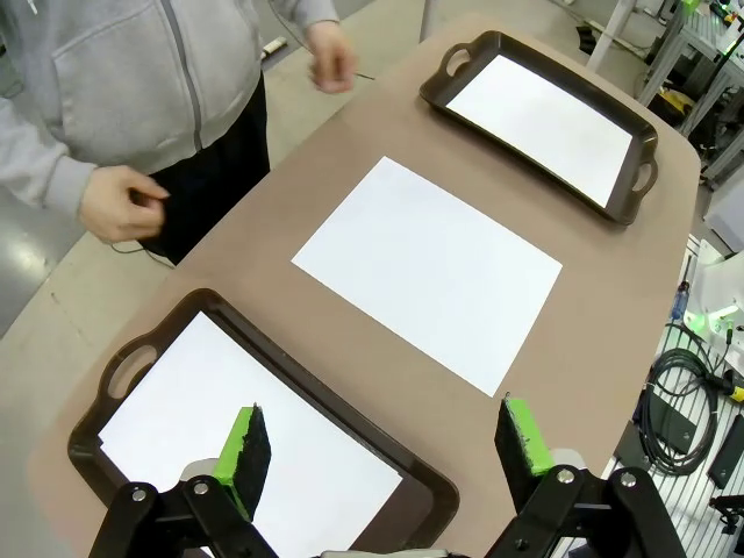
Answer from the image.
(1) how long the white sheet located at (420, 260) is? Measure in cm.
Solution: I'd guess 30 cm.
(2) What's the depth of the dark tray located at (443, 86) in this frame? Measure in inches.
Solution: Somewhere near 25 in.
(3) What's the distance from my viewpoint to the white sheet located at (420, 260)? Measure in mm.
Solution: Close to 533 mm.
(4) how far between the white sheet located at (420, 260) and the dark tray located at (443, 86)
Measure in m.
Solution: Roughly 0.33 m.
